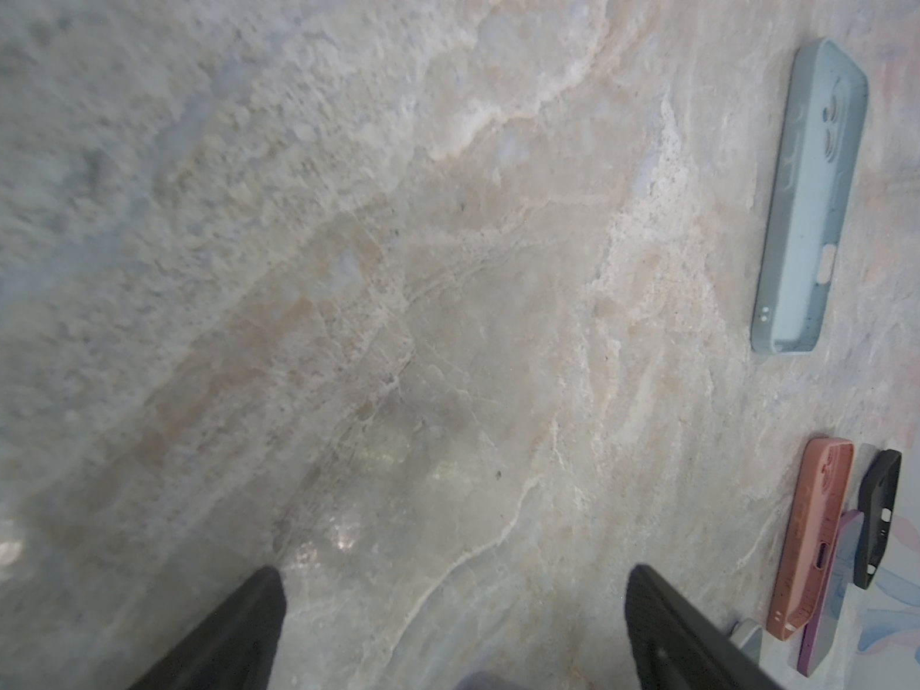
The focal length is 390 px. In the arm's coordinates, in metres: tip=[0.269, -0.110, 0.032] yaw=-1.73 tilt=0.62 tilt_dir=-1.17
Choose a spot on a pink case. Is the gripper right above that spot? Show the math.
Pink case: pixel (828, 455)
Spot straight below the gripper: (404, 534)
Error right in the image ≈ 0.353 m
Error up in the image ≈ -0.050 m (measured in the arm's xy plane; from this camera angle, the point appears above the landing spot)
Image right, in the arm's axes = (cos(yaw), sin(yaw)) = (cos(-1.73), sin(-1.73)) = (-0.159, -0.987)
Image up, in the arm's axes = (-sin(yaw), cos(yaw)) = (0.987, -0.159)
Move = error right × image right + error up × image up = 0.353 × (-0.159, -0.987) + (-0.050) × (0.987, -0.159) = (-0.105, -0.340) m
Goal = tip + move = (0.269, -0.110) + (-0.105, -0.340) = (0.164, -0.450) m
Distance to move = √((-0.105)² + (-0.340)²) = 0.356 m
Lined up (within 0.02 m)? 0.356 ≥ 0.02, so no
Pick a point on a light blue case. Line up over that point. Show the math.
Light blue case: pixel (828, 91)
Spot straight below the gripper: (404, 534)
Error right in the image ≈ 0.258 m
Error up in the image ≈ 0.169 m
Image right, in the arm's axes = (cos(yaw), sin(yaw)) = (cos(-1.73), sin(-1.73)) = (-0.159, -0.987)
Image up, in the arm's axes = (-sin(yaw), cos(yaw)) = (0.987, -0.159)
Move = error right × image right + error up × image up = 0.258 × (-0.159, -0.987) + 0.169 × (0.987, -0.159) = (0.126, -0.282) m
Goal = tip + move = (0.269, -0.110) + (0.126, -0.282) = (0.395, -0.392) m
Distance to move = √(0.126² + (-0.282)²) = 0.309 m
Lined up before moving (within 0.02 m)? 0.309 ≥ 0.02, so no
